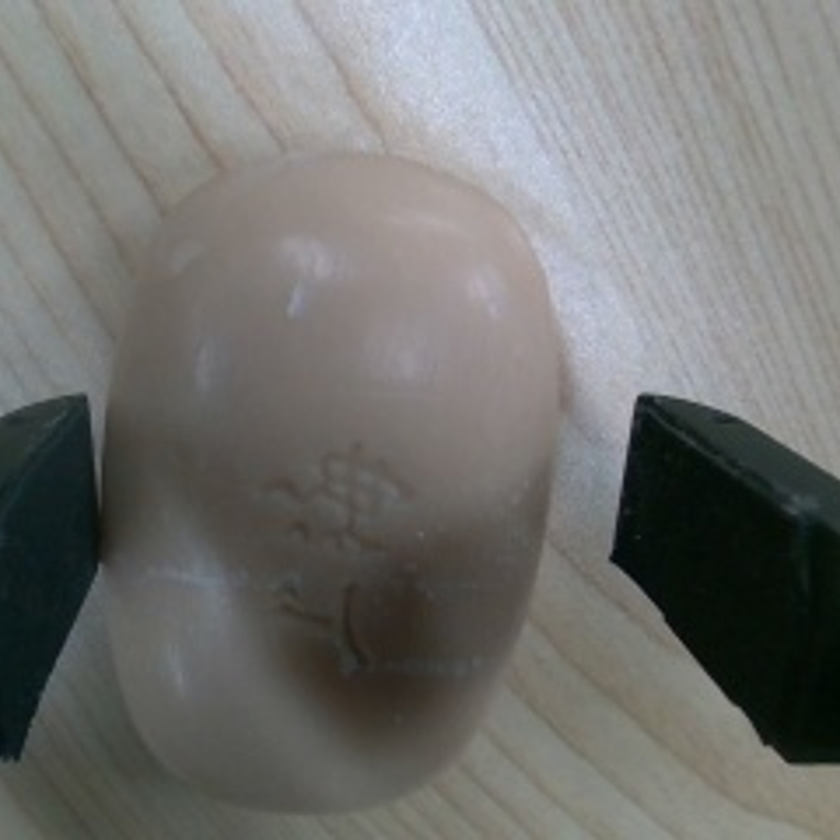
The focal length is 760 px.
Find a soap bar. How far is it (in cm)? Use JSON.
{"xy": [337, 393], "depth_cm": 7.5}
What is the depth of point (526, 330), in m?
0.08
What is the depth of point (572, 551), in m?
0.12
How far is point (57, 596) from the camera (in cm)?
8.0
